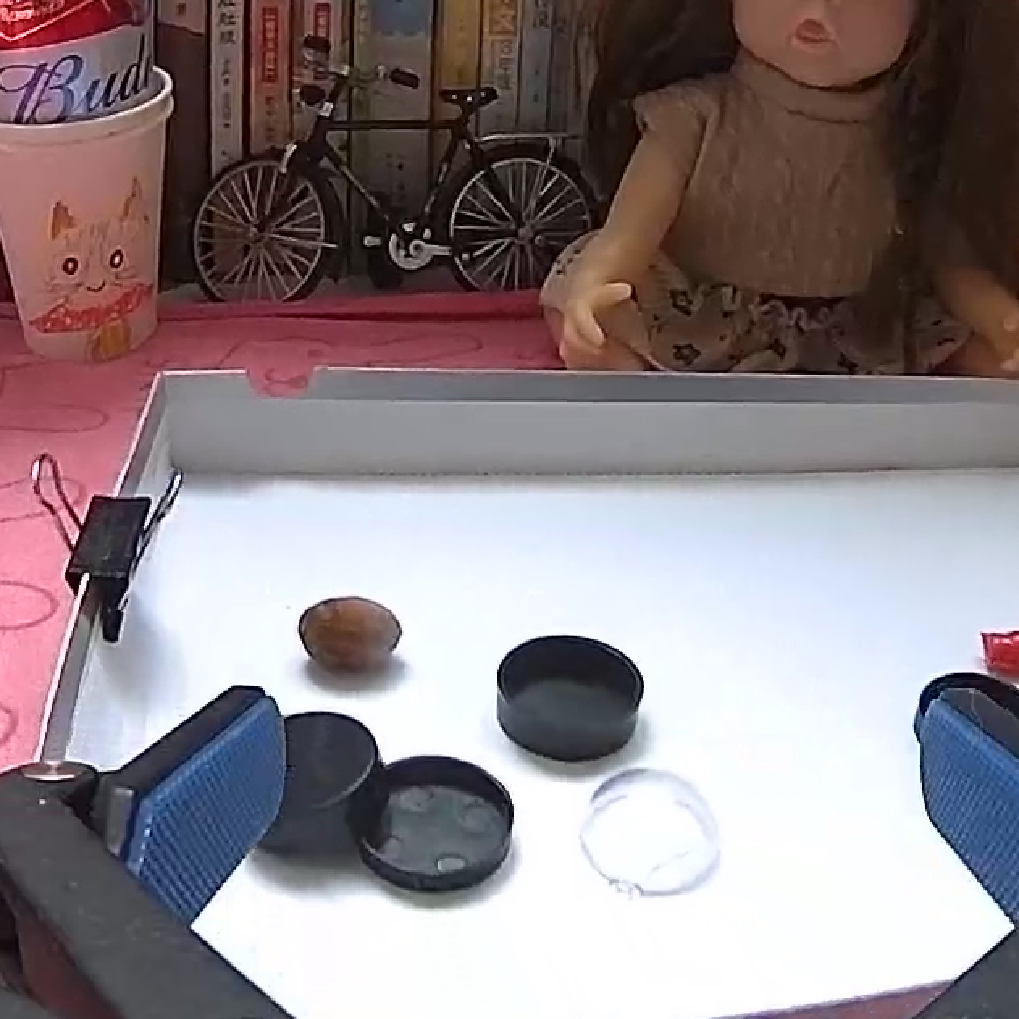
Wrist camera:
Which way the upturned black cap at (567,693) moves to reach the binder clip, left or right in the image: left.
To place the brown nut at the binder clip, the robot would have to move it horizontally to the left in the image.
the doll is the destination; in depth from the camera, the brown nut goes farther
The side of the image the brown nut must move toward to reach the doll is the right.
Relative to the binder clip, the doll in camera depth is farther.
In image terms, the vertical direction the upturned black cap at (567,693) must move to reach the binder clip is up.
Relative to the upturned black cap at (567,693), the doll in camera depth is farther.
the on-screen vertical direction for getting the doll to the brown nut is down
